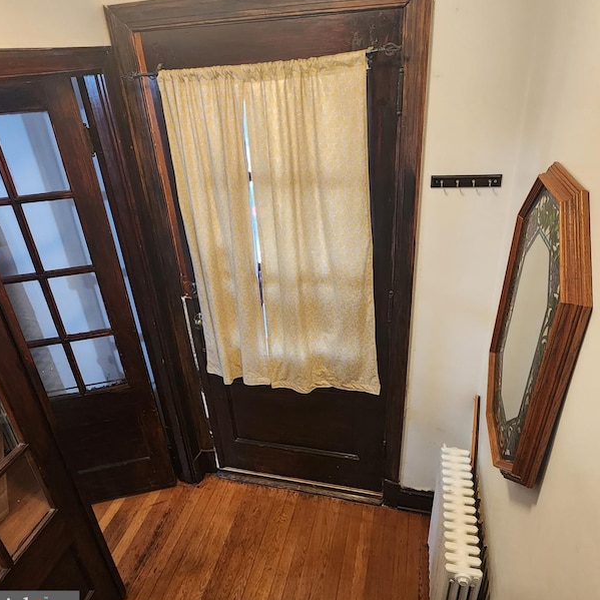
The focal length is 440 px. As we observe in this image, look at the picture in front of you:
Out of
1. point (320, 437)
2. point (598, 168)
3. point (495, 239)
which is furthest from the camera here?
point (320, 437)

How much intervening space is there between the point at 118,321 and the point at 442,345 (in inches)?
55.4

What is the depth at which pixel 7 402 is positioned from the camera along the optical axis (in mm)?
1302

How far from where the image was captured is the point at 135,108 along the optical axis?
1.66 m

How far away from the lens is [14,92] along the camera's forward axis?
5.13ft

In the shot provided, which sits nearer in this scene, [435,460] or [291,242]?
[291,242]

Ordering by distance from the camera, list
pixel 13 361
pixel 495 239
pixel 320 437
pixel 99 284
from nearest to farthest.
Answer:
pixel 13 361 < pixel 495 239 < pixel 99 284 < pixel 320 437

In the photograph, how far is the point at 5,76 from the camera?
4.20ft

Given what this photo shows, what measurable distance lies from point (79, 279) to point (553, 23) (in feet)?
6.16

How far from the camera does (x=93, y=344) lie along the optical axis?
79.6 inches

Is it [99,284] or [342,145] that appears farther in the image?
[99,284]

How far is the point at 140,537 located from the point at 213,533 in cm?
36

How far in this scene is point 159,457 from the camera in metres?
2.32

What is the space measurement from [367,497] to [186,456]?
3.22ft

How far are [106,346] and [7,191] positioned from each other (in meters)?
0.77

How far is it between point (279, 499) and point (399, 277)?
55.1 inches

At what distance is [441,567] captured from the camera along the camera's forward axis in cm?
140

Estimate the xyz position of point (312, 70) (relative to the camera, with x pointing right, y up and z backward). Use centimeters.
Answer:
(4, 75, -144)

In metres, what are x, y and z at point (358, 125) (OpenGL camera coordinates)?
(0.20, 0.59, -1.48)

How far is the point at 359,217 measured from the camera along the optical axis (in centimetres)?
160

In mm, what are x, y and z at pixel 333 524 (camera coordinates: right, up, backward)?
(165, -1119, -2168)

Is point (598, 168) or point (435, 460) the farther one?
point (435, 460)

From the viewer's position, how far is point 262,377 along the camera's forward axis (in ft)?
6.61
